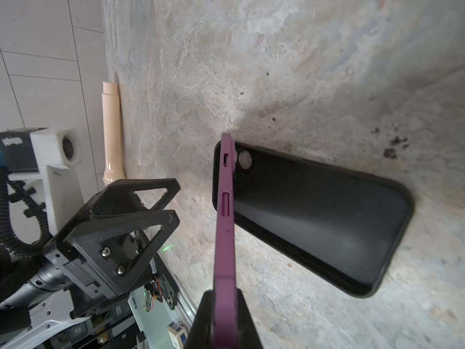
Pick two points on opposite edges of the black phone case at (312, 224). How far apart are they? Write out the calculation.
True size ≈ 7.7 cm
Edge pixels: (302, 266), (328, 164)
Apparent size = √((328 - 302)² + (266 - 164)²) = 105 px
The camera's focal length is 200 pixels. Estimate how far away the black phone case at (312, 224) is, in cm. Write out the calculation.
Distance = focal length · true size / apparent size = 200 · 7.7 / 105 = 14.7 cm
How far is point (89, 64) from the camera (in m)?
0.466
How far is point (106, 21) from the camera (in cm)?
37.7
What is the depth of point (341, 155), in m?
0.125
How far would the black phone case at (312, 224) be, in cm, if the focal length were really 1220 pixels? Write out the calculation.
Distance = focal length · true size / apparent size = 1220 · 7.7 / 105 = 89.5 cm
